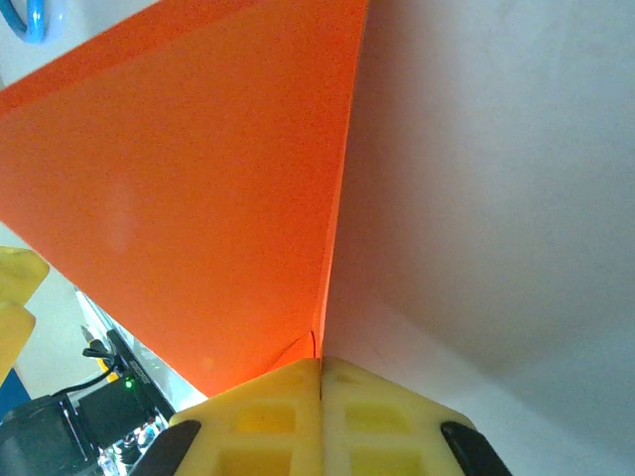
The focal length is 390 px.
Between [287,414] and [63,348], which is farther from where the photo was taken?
[63,348]

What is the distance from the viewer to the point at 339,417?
6.4 centimetres

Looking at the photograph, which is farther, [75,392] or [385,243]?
[75,392]

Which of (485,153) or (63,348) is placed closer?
(485,153)

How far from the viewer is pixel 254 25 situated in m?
0.072

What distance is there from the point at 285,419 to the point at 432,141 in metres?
0.061

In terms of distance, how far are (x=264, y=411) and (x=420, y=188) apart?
55mm

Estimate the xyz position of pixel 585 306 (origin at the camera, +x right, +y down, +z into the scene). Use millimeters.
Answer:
(48, 12, 68)

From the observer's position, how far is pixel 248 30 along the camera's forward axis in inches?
2.83

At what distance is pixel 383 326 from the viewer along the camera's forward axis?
0.361 ft

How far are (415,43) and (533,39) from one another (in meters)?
0.022

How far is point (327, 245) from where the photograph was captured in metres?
0.103

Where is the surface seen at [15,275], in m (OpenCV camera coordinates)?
(-0.155, 0.019, 0.200)

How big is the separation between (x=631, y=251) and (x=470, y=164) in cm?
2.9

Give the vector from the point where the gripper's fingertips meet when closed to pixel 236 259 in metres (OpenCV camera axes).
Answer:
(-0.021, -0.028, 0.003)

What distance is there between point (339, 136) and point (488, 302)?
0.049 m

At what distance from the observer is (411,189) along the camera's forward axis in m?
0.087

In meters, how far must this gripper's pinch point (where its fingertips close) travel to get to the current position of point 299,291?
0.025

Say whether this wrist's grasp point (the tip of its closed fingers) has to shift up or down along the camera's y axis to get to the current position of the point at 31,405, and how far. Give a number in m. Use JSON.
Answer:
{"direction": "down", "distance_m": 0.136}

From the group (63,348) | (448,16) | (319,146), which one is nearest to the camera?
(448,16)

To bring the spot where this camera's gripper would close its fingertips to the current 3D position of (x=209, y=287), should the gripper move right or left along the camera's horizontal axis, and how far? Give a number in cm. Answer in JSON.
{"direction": "left", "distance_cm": 2.8}

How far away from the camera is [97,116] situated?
0.232 feet

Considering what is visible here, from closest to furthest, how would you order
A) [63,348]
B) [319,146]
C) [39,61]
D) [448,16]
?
[448,16] → [319,146] → [39,61] → [63,348]

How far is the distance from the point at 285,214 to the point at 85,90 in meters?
0.047

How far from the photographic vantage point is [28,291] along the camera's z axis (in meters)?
0.205

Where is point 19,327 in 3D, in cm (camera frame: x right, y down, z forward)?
(-12.4, 3.7, 16.1)

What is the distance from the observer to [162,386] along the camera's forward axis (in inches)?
15.47
